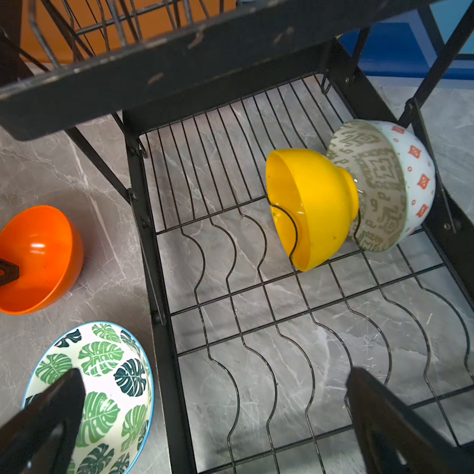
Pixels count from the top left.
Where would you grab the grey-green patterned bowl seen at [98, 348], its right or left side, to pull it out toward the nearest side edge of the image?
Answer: left
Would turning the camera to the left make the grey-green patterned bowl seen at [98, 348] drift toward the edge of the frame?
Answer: no
